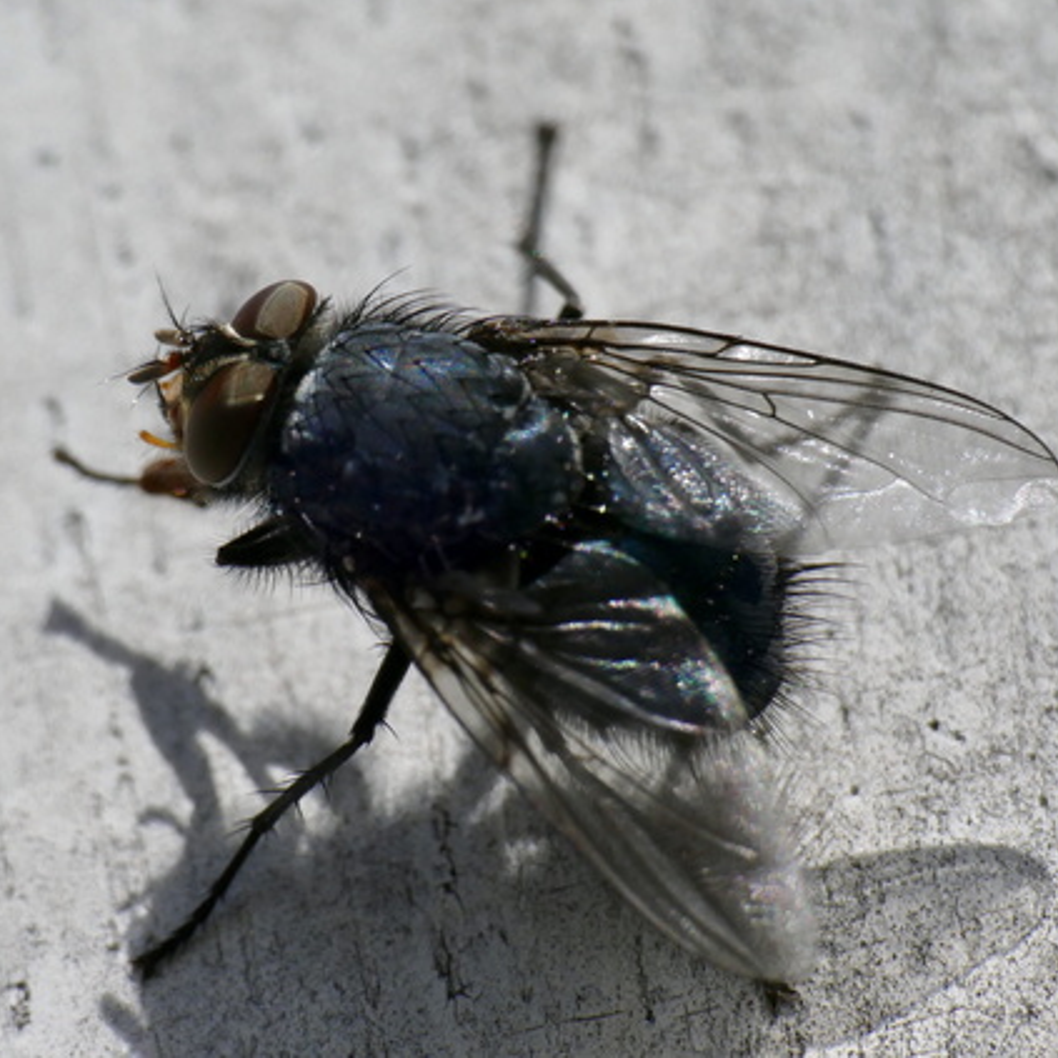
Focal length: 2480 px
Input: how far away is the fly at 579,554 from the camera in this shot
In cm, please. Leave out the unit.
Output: 3.7
